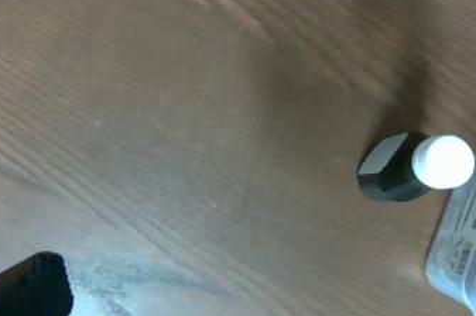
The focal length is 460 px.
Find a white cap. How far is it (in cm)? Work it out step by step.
Position in the image: (444, 154)
Edges: (411, 162), (473, 162)
Apparent span = 473 - 411 = 62 px
Real span ≈ 3.4 cm
Depth = focal length × real span / apparent span = 460 × 3.4 / 62 = 25.2 cm
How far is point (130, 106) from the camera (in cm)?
35.1
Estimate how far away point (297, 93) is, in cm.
36.9
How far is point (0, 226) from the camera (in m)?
0.325
